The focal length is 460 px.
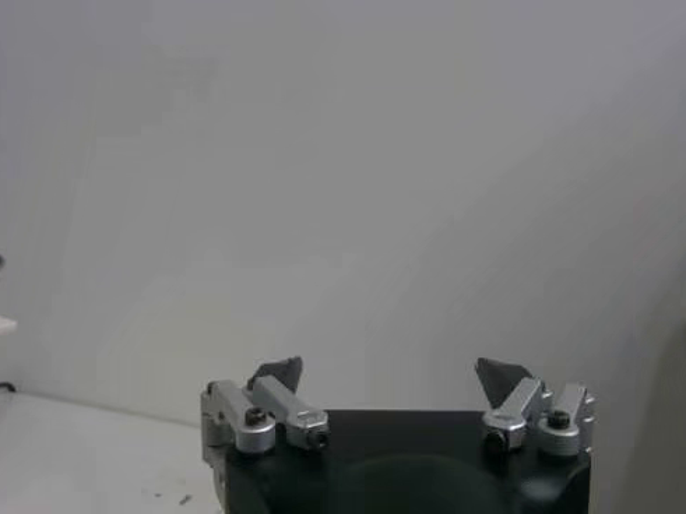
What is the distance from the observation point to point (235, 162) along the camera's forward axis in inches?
23.85

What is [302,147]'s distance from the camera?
594 mm

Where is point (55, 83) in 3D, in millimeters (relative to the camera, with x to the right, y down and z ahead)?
(-377, -228, 628)

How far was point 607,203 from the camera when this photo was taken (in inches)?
21.98

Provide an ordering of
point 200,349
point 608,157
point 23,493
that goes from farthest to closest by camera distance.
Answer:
point 200,349, point 608,157, point 23,493

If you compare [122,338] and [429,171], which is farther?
[122,338]

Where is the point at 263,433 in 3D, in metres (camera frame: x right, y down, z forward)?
(-0.024, 0.054, 0.143)

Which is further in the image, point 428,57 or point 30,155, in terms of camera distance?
point 30,155

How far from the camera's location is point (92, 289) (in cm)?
63.9

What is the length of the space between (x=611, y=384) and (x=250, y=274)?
1.612 ft

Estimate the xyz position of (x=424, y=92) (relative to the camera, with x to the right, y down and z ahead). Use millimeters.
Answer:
(101, -204, 572)

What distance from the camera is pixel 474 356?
1.942 ft

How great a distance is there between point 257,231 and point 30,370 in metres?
0.375

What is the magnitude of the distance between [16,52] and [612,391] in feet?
2.950

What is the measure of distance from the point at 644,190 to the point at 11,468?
30.57 inches

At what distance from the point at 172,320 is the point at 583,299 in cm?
53.7

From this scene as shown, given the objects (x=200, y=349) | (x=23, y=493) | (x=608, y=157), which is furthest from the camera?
(x=200, y=349)

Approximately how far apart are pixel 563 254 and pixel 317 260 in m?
0.313

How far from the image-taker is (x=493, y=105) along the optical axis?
1.851 ft

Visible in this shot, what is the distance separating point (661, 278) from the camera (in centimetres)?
55.9

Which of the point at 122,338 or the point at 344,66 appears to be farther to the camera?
the point at 122,338

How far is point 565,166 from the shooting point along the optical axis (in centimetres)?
56.0

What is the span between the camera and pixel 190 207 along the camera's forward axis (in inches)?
24.28
